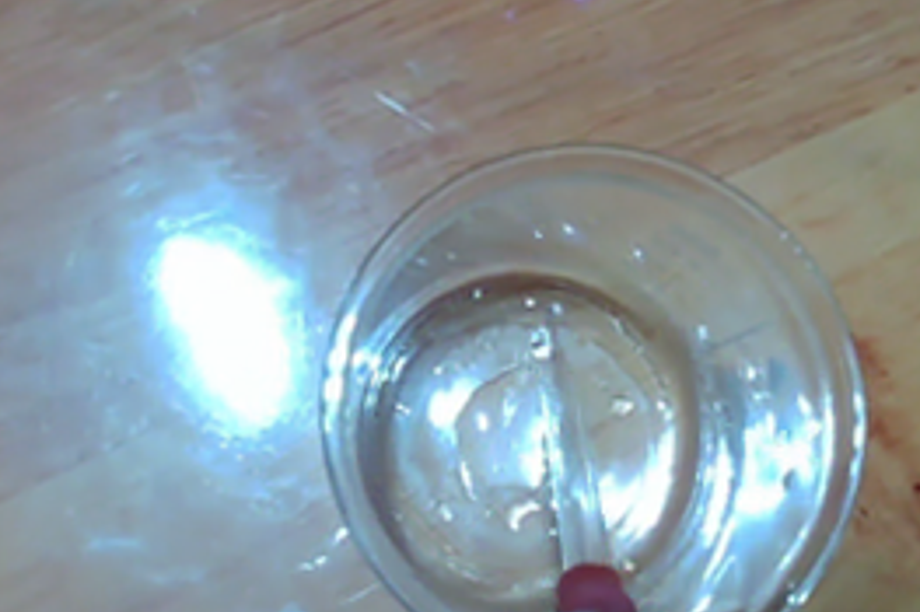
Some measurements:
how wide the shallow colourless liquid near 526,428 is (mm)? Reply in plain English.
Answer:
The span of the shallow colourless liquid near 526,428 from edge to edge is 69 mm.
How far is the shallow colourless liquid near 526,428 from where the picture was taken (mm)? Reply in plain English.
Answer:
The z-distance from the camera to the shallow colourless liquid near 526,428 is 331 mm.
